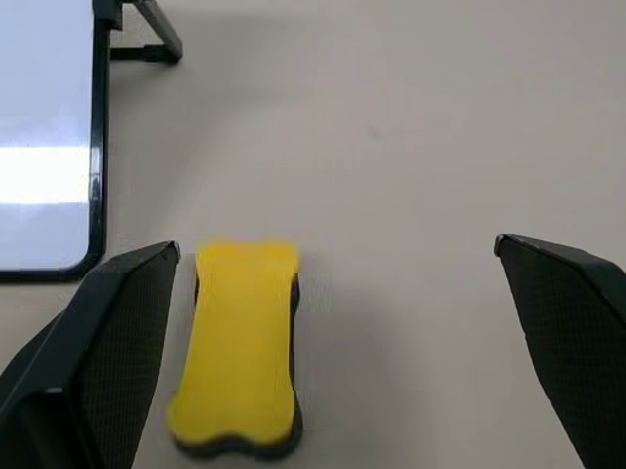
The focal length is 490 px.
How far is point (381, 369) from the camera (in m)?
0.150
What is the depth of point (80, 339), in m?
0.063
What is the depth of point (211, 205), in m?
0.187
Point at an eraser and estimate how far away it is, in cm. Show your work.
Pixel: (235, 342)
Endpoints: (234, 243), (234, 451)
Span in pixels = 451 - 243 = 208 px
True span ≈ 6.3 cm
Depth = focal length · true span / span in pixels = 490 · 6.3 / 208 = 14.8 cm
